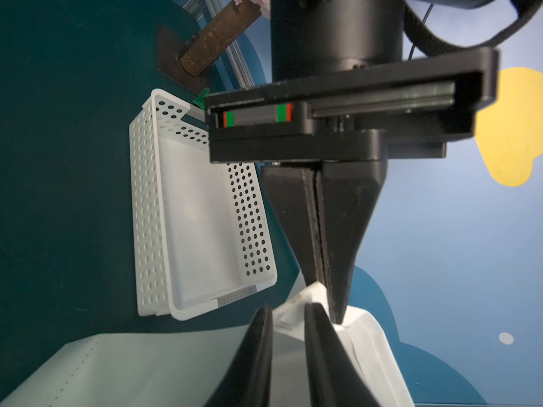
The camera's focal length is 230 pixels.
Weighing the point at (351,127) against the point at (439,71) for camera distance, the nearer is the point at (439,71).
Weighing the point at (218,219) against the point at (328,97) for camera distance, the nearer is the point at (328,97).
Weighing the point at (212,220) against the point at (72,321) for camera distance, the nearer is the point at (72,321).
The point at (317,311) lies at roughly 3.2 inches from the camera.
